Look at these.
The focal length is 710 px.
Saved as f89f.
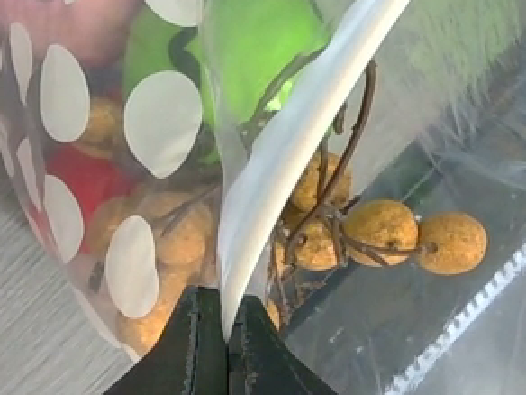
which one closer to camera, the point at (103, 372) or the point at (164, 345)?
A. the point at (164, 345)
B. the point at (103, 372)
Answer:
A. the point at (164, 345)
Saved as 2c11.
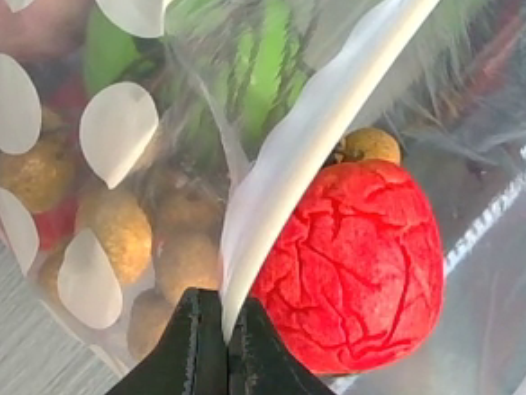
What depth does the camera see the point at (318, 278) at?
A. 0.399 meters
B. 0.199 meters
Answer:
B. 0.199 meters
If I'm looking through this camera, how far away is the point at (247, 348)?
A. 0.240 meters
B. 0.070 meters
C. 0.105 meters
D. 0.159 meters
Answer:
C. 0.105 meters
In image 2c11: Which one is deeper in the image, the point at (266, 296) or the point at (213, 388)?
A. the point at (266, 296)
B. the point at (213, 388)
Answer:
A. the point at (266, 296)
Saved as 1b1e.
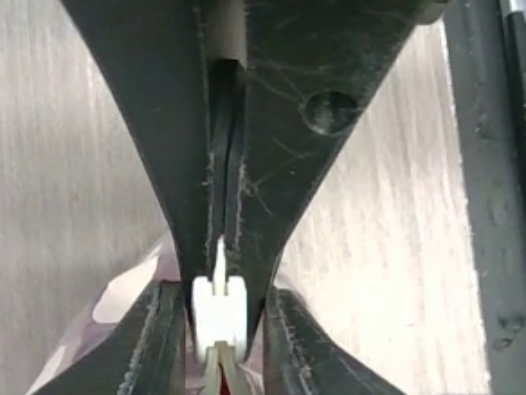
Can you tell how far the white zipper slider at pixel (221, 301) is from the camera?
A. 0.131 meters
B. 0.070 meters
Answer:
A. 0.131 meters
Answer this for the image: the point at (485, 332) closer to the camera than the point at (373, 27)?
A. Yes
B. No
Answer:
B. No
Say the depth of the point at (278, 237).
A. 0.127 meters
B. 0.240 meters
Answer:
A. 0.127 meters
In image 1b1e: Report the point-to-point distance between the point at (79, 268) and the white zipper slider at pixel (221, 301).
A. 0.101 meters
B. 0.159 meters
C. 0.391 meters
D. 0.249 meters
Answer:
D. 0.249 meters
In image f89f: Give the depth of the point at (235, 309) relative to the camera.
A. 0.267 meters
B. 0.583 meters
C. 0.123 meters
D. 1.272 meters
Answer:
C. 0.123 meters
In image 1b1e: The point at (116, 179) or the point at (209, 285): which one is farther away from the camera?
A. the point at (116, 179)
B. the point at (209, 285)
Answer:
A. the point at (116, 179)
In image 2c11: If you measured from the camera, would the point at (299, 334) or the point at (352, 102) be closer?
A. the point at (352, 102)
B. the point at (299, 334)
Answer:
A. the point at (352, 102)
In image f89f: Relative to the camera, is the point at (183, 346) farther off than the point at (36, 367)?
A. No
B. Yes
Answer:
A. No
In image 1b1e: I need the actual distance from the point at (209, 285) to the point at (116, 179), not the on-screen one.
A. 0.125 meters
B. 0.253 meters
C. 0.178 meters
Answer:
B. 0.253 meters
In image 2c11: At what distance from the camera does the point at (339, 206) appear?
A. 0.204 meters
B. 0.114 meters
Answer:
A. 0.204 meters
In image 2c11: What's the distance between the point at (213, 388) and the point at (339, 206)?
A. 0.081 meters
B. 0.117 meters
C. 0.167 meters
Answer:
B. 0.117 meters
